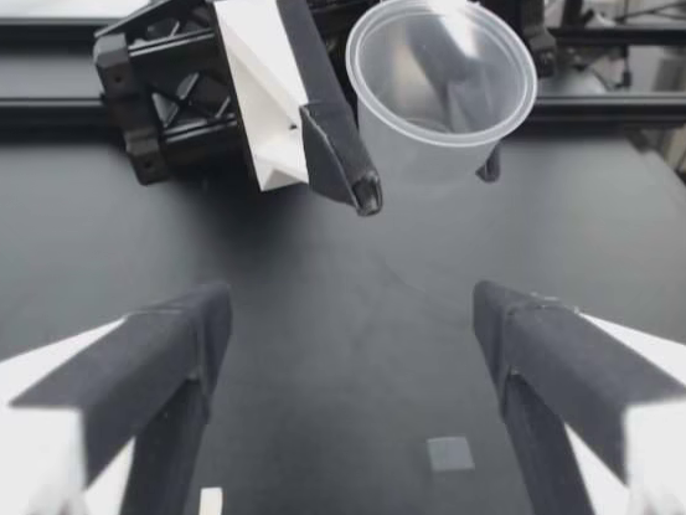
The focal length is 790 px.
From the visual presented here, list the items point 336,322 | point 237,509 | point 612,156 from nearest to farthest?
point 237,509 < point 336,322 < point 612,156

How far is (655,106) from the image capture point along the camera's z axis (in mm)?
589

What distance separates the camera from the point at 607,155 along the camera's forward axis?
0.56 metres

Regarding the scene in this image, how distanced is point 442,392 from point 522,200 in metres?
0.18

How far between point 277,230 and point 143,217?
0.08m

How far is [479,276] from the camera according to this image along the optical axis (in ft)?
1.46

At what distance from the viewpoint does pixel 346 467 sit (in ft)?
1.12

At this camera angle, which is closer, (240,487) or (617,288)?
(240,487)

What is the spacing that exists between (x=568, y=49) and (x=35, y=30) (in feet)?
1.55

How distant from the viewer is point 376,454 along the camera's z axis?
13.66 inches

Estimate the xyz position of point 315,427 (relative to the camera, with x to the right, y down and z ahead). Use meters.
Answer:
(-0.012, 0.077, 0.359)

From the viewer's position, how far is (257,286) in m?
0.44

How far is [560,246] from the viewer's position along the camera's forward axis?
0.47m

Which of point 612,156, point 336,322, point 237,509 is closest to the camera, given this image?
point 237,509

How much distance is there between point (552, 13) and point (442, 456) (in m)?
0.52

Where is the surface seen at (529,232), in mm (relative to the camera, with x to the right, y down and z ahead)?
(114, -15, 482)

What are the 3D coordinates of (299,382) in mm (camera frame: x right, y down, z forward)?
(-21, 60, 380)

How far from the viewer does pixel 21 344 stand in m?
0.40

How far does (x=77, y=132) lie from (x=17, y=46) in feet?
0.57

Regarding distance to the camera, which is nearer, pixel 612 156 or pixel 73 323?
pixel 73 323

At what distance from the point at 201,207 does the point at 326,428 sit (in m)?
0.19

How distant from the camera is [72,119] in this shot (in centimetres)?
57.5
